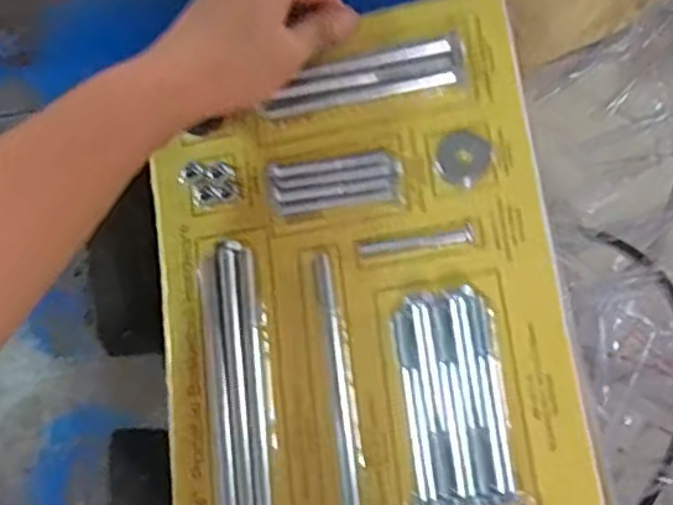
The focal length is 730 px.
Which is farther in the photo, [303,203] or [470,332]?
[303,203]

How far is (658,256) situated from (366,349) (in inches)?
49.93

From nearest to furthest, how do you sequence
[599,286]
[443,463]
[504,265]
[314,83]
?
[443,463] < [504,265] < [314,83] < [599,286]

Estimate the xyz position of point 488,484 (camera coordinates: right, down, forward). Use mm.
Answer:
(75, 116, 359)

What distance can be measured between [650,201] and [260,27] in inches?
52.97

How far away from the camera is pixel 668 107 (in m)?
1.63

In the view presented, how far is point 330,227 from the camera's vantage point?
433 millimetres

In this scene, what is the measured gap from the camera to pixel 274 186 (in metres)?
0.44

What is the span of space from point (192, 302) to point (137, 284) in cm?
4.8

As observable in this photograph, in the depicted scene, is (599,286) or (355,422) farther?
(599,286)

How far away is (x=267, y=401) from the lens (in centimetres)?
41.0

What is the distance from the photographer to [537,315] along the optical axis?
15.47 inches

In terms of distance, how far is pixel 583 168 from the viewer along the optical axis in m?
1.56

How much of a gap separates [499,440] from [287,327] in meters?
0.13

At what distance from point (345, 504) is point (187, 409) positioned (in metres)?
0.11

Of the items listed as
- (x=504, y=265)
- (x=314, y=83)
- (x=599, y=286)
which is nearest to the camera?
(x=504, y=265)

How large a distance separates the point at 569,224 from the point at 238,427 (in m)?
1.21

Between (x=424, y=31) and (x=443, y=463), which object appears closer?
(x=443, y=463)

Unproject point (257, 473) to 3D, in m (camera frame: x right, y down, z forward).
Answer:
(-0.044, 0.124, 0.398)

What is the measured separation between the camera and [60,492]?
0.45 metres

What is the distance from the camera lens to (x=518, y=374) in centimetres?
38.6

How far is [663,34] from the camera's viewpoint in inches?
66.95

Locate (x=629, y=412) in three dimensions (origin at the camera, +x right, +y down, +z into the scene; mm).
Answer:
(531, 295, 1345)
